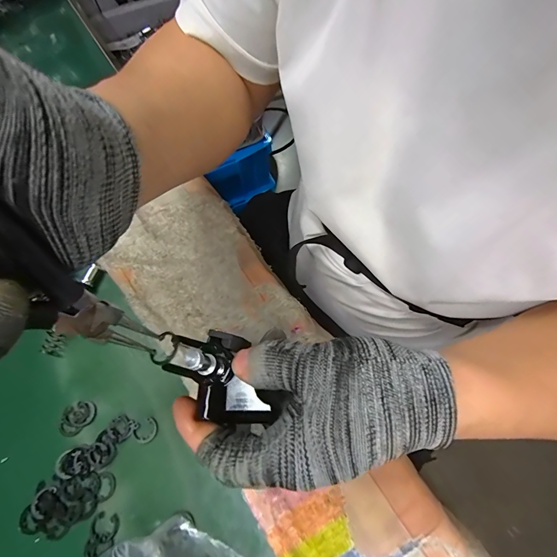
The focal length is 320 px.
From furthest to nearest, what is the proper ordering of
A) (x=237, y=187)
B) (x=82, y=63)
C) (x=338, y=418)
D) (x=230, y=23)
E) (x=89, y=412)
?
(x=82, y=63) > (x=237, y=187) > (x=89, y=412) > (x=230, y=23) > (x=338, y=418)

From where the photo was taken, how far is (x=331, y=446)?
0.147 metres

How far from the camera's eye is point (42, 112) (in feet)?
0.305

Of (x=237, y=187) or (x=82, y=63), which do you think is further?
(x=82, y=63)

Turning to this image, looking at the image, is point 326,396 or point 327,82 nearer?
point 326,396

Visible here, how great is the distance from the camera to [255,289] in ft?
0.961

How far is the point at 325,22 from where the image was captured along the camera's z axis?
7.48 inches

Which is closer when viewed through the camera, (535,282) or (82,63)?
(535,282)

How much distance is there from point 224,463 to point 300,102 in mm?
240

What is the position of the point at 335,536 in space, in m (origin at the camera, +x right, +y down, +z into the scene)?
(0.039, 0.176, 0.216)

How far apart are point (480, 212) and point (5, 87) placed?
0.216 meters

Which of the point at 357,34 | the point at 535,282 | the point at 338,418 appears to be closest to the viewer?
the point at 338,418

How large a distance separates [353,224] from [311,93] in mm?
101

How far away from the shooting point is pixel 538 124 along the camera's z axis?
5.81 inches

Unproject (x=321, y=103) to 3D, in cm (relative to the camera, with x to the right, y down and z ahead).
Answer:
(3.0, -12.2, 22.0)

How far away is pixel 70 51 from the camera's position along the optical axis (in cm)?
62.5

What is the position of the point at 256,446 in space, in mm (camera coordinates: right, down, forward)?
(-11, 85, 161)

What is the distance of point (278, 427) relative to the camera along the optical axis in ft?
0.541

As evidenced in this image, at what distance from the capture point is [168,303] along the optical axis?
292mm

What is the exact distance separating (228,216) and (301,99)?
0.449ft

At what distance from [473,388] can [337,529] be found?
13.9 cm

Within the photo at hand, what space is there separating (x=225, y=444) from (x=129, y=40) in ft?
3.177

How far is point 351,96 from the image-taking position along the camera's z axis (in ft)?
0.665
